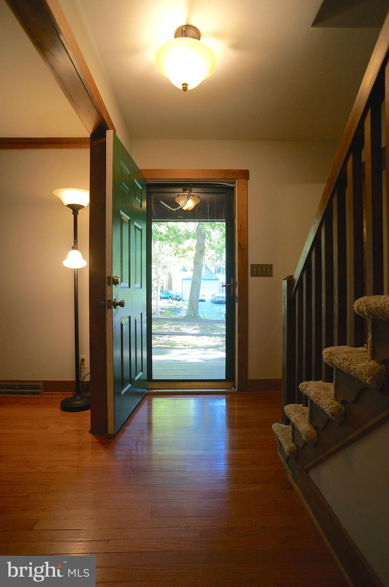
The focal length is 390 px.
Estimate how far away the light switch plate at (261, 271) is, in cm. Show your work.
Endpoints: (250, 270), (273, 270)
Physical size ≈ 21.8 cm
Apparent size = 273 - 250 = 23 px
Distance from the camera = focal length * physical size / apparent size = 390 * 21.8 / 23 = 369.7 cm
